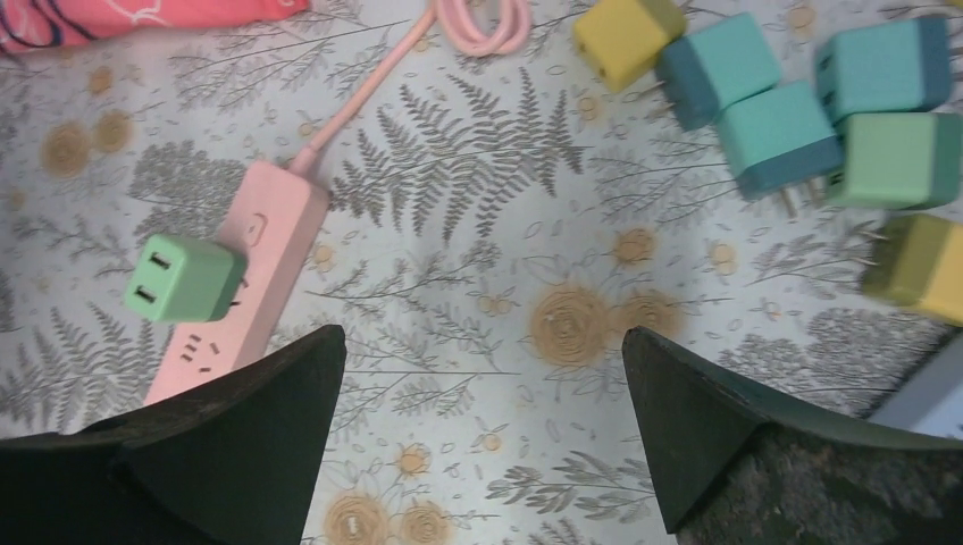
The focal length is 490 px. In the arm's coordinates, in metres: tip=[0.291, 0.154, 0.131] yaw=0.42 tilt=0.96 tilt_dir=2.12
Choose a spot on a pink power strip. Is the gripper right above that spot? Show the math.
Pink power strip: at (278, 207)
Where the gripper would land: (531, 327)
Gap right in the picture ≈ -0.137 m
Gap up in the picture ≈ 0.068 m
Picture right, in the arm's axes = (cos(yaw), sin(yaw)) = (cos(0.42), sin(0.42)) = (0.913, 0.408)
Picture up, in the arm's axes = (-sin(yaw), cos(yaw)) = (-0.408, 0.913)
Move = gap right × picture right + gap up × picture up = -0.137 × (0.913, 0.408) + 0.068 × (-0.408, 0.913) = (-0.153, 0.006) m
Target = tip + move = (0.291, 0.154) + (-0.153, 0.006) = (0.138, 0.160) m
Length of the move = √((-0.153)² + 0.006²) = 0.153 m
Lined up (within 0.02 m)? 0.153 ≥ 0.02, so no
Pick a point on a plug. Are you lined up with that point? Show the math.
Plug: at (189, 271)
Where the gripper would land: (531, 327)
Gap right in the picture ≈ -0.158 m
Gap up in the picture ≈ 0.029 m
Picture right, in the arm's axes = (cos(yaw), sin(yaw)) = (cos(0.42), sin(0.42)) = (0.913, 0.408)
Picture up, in the arm's axes = (-sin(yaw), cos(yaw)) = (-0.408, 0.913)
Move = gap right × picture right + gap up × picture up = -0.158 × (0.913, 0.408) + 0.029 × (-0.408, 0.913) = (-0.156, -0.038) m
Target = tip + move = (0.291, 0.154) + (-0.156, -0.038) = (0.135, 0.116) m
Length of the move = √((-0.156)² + (-0.038)²) = 0.161 m
Lined up (within 0.02 m)? 0.161 ≥ 0.02, so no
